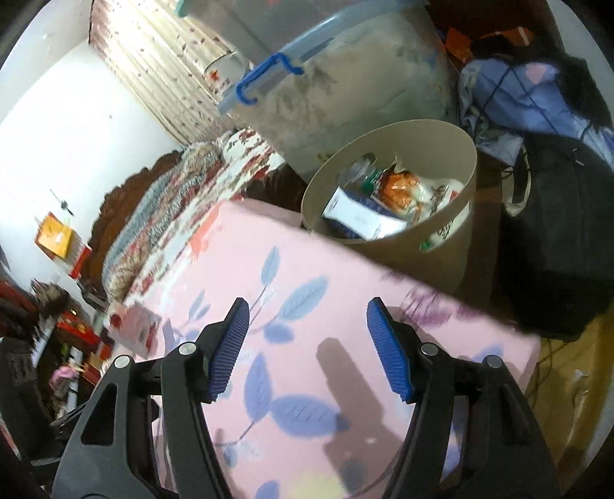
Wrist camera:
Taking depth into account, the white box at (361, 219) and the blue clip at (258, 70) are 12 inches apart.
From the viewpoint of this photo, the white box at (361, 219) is 10 inches away.
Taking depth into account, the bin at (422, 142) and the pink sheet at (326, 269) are 9 inches apart.
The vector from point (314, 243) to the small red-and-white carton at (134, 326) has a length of 13 inches.
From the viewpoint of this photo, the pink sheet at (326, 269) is 7 inches away.
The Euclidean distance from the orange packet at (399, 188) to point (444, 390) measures 10 inches.
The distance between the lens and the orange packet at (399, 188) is 10 inches.
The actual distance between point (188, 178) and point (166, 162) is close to 40 inches.
